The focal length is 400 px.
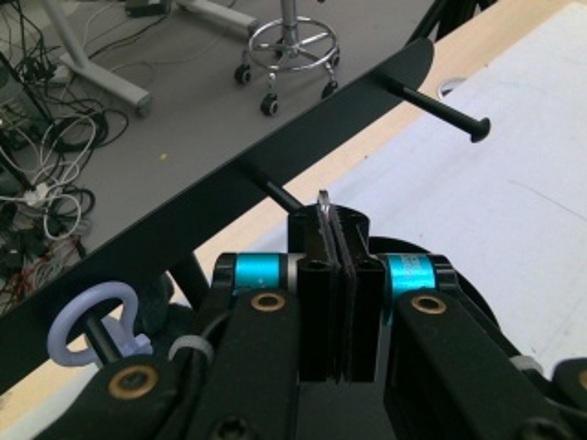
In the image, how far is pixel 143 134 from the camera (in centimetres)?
139.9

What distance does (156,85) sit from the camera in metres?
1.56

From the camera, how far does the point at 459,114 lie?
0.14 metres

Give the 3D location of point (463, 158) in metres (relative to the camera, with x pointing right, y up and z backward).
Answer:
(0.160, 0.058, -0.377)

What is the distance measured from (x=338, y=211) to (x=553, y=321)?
0.26 meters

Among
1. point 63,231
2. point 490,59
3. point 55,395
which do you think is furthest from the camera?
point 63,231

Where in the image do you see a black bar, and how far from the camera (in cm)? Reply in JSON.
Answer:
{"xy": [200, 204], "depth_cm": 12.2}

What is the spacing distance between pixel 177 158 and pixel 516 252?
1181mm

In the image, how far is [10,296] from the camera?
40.90 inches

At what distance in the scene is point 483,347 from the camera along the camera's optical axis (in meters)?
0.06

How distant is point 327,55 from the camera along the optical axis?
1479 mm

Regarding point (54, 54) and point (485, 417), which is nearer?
point (485, 417)

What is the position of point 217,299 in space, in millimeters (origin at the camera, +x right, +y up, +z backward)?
(-15, -16, -80)

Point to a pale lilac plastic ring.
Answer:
(85,321)

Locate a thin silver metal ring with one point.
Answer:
[323, 206]

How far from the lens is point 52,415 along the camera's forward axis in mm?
268

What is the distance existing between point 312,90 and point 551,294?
1312 mm

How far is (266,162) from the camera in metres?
0.13

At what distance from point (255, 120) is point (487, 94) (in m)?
1.06

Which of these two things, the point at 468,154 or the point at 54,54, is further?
the point at 54,54
